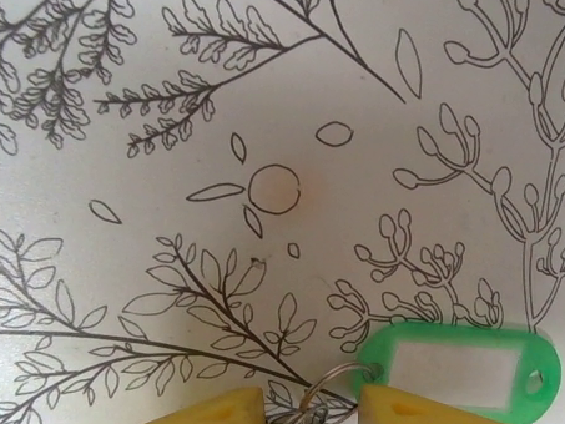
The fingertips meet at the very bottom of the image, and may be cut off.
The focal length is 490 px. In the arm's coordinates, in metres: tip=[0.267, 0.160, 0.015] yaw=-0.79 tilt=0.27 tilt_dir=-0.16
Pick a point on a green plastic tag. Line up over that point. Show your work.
Green plastic tag: at (495, 373)
Spot straight below the gripper: (307, 394)
Offset right in the picture ≈ 0.043 m
Offset up in the picture ≈ -0.002 m
Picture right, in the arm's axes = (cos(yaw), sin(yaw)) = (cos(-0.79), sin(-0.79)) = (0.704, -0.710)
Picture up, in the arm's axes = (-sin(yaw), cos(yaw)) = (0.710, 0.704)
Move = offset right · picture right + offset up · picture up = 0.043 · (0.704, -0.710) + (-0.002) · (0.710, 0.704) = (0.029, -0.032) m
New position = tip + move = (0.267, 0.160) + (0.029, -0.032) = (0.296, 0.128) m
Length of the move = √(0.029² + (-0.032)²) = 0.043 m
Lined up before moving (within 0.02 m)? 0.043 ≥ 0.02, so no
